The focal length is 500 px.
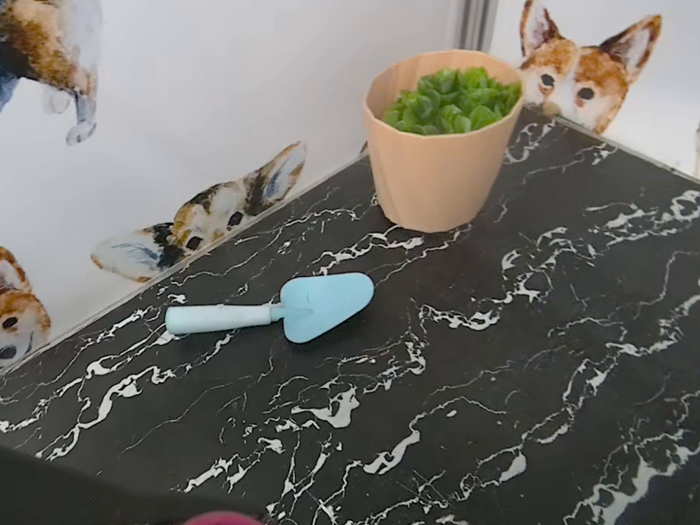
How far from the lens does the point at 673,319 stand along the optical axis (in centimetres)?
46.8

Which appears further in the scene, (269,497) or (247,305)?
(247,305)

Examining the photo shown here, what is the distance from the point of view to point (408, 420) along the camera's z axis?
0.409 metres

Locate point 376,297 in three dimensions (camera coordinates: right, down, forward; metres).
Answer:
(0.020, 0.032, 0.487)

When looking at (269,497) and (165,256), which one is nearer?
(269,497)

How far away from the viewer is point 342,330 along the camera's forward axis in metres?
0.464

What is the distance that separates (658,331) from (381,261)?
22.2 cm

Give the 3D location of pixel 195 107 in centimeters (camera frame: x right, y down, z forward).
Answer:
(-15.9, -14.7, 48.9)

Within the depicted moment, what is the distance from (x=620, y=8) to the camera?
58.6cm

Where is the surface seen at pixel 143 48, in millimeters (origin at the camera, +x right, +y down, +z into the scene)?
(-187, -180, 425)

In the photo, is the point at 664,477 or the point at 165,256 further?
the point at 165,256

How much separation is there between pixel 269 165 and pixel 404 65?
7.01 inches

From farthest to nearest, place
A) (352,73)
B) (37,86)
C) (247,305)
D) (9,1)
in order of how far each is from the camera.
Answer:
1. (352,73)
2. (247,305)
3. (37,86)
4. (9,1)

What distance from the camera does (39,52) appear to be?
1.202 feet

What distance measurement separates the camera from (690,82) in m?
0.582

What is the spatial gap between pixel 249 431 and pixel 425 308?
0.189 metres

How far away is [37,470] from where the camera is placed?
8.4 cm

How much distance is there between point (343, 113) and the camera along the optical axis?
2.063 feet

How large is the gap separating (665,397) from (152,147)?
18.65 inches

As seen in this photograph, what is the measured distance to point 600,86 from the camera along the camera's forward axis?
638 mm

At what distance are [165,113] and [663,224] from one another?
472 mm

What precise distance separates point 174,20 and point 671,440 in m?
0.493

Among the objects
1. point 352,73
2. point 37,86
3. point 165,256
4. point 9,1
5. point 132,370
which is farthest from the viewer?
point 352,73
